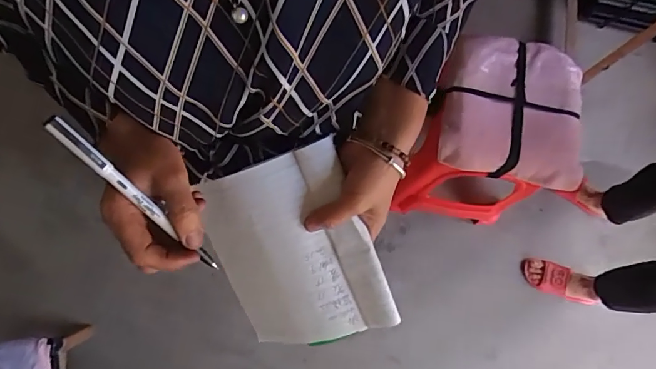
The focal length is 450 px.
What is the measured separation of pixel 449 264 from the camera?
1.493m

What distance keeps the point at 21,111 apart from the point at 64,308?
662mm

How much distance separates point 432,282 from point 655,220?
852 mm

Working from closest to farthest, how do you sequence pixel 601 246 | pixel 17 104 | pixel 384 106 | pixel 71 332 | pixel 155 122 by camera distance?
pixel 155 122 < pixel 384 106 < pixel 71 332 < pixel 17 104 < pixel 601 246

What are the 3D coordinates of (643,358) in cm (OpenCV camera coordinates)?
(104.3, 57.6, 149.5)

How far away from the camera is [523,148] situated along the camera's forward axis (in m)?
1.020

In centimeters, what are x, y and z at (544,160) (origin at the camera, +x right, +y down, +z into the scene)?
(49.0, -5.4, 102.2)

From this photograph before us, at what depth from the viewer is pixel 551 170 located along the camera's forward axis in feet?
3.355

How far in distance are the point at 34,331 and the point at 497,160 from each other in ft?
4.173

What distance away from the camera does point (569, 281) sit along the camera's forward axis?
1.380 meters

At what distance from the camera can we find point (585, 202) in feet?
4.846

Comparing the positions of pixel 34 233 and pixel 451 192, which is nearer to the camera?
pixel 34 233

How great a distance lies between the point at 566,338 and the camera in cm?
149.4

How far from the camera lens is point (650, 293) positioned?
1102 millimetres

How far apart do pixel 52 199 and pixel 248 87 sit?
132.2cm

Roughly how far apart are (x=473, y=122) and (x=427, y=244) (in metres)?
0.593

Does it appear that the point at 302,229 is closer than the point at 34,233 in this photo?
Yes

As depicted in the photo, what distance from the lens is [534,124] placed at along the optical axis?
1026mm

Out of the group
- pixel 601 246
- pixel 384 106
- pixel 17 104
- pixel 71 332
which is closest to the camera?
pixel 384 106

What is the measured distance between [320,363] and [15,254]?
94.2cm

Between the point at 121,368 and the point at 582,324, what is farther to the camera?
the point at 582,324

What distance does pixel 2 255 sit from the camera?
1292 millimetres

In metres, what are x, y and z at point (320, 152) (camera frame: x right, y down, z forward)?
(-0.007, -0.029, 0.421)
